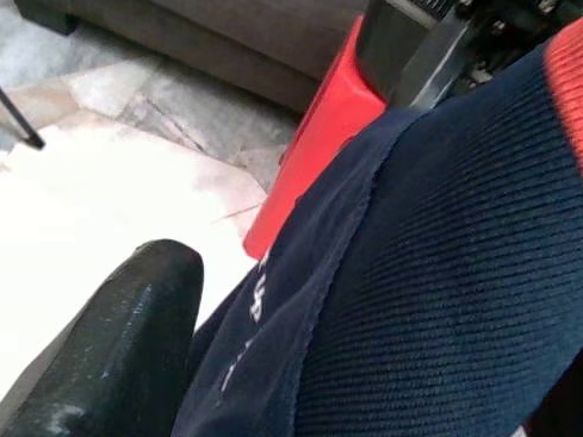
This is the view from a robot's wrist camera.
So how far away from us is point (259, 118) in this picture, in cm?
The camera is 125.6 cm from point (259, 118).
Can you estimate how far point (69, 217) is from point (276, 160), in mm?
About 483 mm.
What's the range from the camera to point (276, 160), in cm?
Roughly 118.3 cm from the viewpoint.
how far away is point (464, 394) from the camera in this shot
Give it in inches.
Its depth is about 2.3 in.
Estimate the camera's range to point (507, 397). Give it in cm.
5.9 cm or so.
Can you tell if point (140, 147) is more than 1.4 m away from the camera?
no
